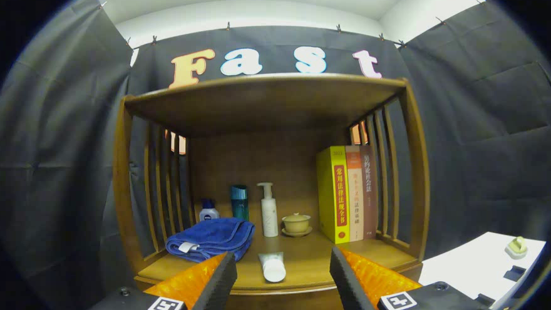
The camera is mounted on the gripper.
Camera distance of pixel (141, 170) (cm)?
91.8 cm.

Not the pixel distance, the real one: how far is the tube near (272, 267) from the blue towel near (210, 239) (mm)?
162 mm.

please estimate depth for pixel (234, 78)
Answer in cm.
35.2 cm.

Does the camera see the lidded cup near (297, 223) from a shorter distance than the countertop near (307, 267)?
No.

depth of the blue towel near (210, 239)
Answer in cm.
38.6 cm.

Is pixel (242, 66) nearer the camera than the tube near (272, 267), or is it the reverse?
The tube near (272, 267).

